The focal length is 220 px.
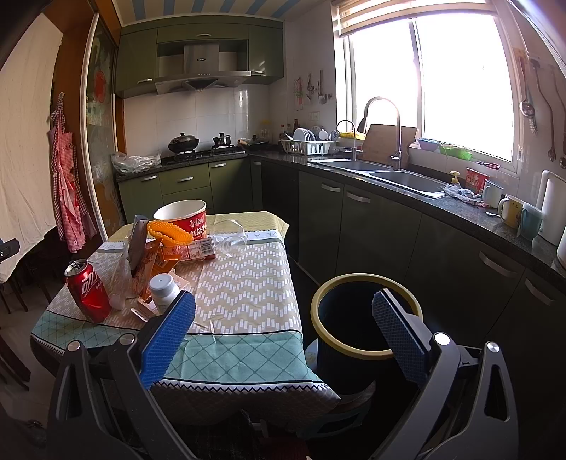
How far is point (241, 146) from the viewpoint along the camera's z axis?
80.34 inches

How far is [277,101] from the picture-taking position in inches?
85.20

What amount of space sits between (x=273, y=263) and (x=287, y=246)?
1.181 meters

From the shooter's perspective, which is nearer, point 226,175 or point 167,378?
point 167,378

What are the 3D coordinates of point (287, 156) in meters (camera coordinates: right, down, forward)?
(0.049, -0.550, 1.504)

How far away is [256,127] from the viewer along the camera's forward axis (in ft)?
7.767

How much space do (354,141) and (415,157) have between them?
0.430 metres

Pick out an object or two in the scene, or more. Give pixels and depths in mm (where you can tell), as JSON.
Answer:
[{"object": "small carton", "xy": [200, 249], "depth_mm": 429}, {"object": "sink counter", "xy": [406, 180], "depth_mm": 1012}, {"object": "clear plastic lid", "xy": [232, 240]}, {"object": "table", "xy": [244, 283], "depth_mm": 401}, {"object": "dark trash bin", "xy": [368, 318]}]

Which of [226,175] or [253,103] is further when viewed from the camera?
[253,103]

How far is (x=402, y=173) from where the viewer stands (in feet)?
3.345

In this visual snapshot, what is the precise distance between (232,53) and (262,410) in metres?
2.882

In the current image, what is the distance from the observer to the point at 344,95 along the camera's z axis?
1.494 metres

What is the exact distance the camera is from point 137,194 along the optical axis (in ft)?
5.277

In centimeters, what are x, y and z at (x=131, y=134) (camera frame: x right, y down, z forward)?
(-160.7, -106.3, 175.2)

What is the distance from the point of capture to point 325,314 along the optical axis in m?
0.464

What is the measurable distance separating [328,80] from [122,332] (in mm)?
2016

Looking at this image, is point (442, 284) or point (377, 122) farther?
point (377, 122)

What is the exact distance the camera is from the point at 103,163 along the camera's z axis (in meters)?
1.204
